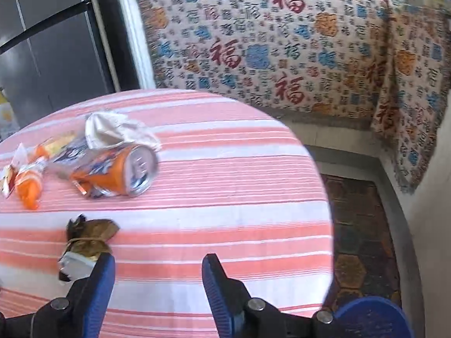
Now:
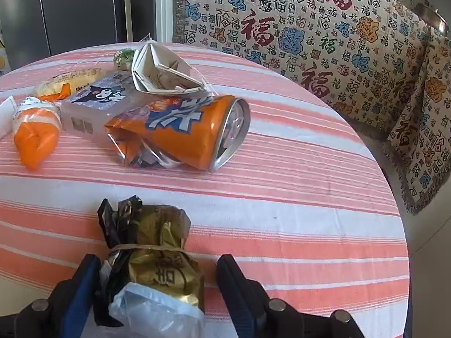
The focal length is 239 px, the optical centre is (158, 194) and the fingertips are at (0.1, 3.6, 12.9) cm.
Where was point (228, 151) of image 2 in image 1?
[148, 179]
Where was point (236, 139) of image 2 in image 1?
[153, 170]
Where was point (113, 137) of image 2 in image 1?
[77, 182]
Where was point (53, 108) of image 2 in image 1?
[41, 167]
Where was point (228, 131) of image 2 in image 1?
[136, 168]
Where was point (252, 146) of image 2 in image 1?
[175, 171]
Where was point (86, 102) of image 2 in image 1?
[62, 160]
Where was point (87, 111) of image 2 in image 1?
[62, 167]
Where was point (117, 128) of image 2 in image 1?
[76, 177]
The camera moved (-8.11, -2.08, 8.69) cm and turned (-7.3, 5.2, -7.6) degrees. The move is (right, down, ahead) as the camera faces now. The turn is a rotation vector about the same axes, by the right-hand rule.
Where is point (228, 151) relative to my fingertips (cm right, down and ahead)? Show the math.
Match in image 1: (148, 179)
Lens distortion: small
Without the rotation = (148, 179) rotated by (7.3, -5.2, 7.6) degrees = (130, 145)
Disparity in x = 130 - 228 = -98 px
Pixels from centre = 130 - 158 = -28 px
Depth = (focal length * move right - pixels from centre * move ahead) / disparity = (239 * (-8.11) - (-28) * 8.69) / (-98) = (-1938.29 - (-243.32)) / (-98) = -1694.97 / (-98) = 17.3 cm
Right of the camera ~ 5.3 cm
Down from the camera ~ -3.3 cm
Offset = (right, down, depth) - fingertips = (5.3, -3.3, 17.3) - (0.1, 3.6, 12.9) = (5.2, -6.9, 4.4) cm
If I closed now, would that point be between the fingertips? no
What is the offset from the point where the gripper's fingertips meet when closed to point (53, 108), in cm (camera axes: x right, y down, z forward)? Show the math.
Match in image 1: (41, 167)
Lens distortion: too large to triangulate
Depth ~ 17.7 cm
Right of the camera ~ -8.8 cm
Down from the camera ~ -7.2 cm
Offset = (right, down, depth) - fingertips = (-8.8, -7.2, 17.7) - (0.1, 3.6, 12.9) = (-8.9, -10.8, 4.8) cm
If I closed now, would that point be between the fingertips? no
